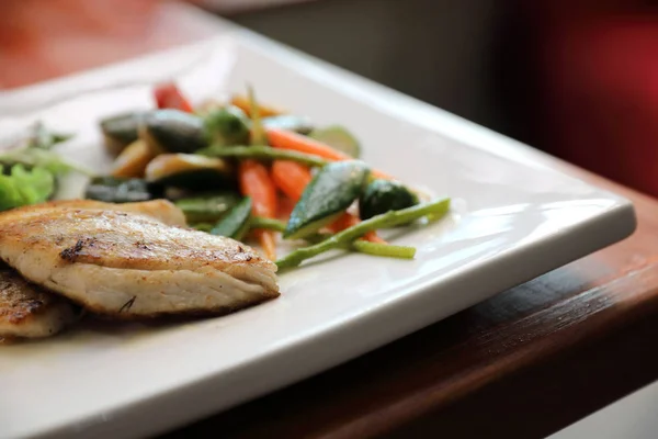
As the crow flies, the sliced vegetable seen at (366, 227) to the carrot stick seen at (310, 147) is 8.9cm.
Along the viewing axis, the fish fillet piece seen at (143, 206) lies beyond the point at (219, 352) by 7.8cm.
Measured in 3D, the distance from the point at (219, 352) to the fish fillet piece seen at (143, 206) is 9.7cm.
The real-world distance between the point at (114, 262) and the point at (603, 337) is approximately 16.8cm.
